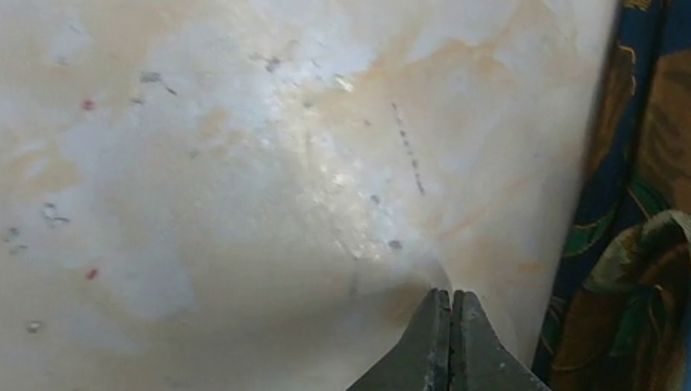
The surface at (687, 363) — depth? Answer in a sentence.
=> From the viewpoint of this photo, the surface at (687, 363) is 0.115 m away.
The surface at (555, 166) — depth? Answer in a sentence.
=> From the viewpoint of this photo, the surface at (555, 166) is 0.163 m away.
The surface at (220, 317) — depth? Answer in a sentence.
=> From the viewpoint of this photo, the surface at (220, 317) is 0.130 m away.
